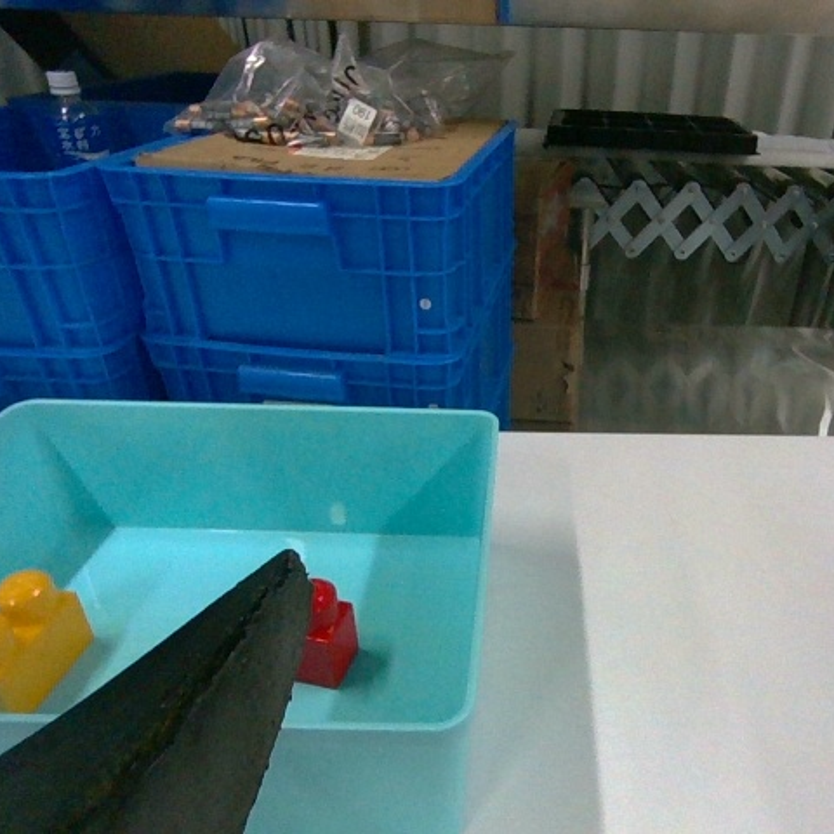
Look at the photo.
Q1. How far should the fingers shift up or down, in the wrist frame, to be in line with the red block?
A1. Down by 21.0cm.

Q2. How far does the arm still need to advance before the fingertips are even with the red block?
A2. About 18.1cm.

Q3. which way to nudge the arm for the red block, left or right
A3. Left.

